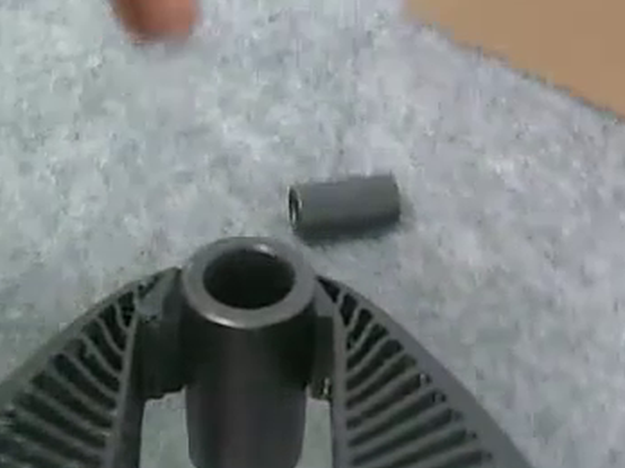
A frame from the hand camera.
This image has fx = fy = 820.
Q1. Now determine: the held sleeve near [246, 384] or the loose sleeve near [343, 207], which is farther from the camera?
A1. loose sleeve

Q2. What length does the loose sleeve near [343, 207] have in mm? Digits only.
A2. 35

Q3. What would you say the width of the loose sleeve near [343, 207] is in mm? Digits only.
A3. 19

